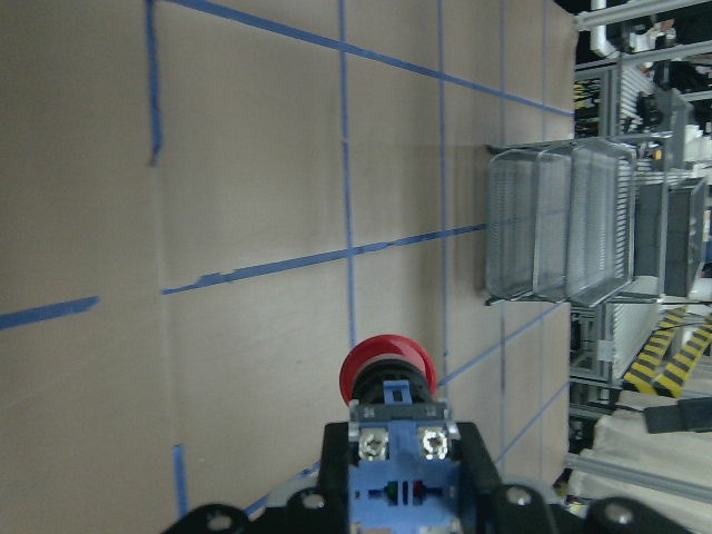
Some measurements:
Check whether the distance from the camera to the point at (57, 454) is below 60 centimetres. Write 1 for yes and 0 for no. 1
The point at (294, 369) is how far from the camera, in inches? roughly 22.0 inches
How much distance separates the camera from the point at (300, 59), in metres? roughly 0.542 metres
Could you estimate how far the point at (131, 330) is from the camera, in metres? roughly 0.409 metres
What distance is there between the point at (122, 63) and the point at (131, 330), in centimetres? roughly 20.6 centimetres
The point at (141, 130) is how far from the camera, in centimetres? roughly 40.6 centimetres
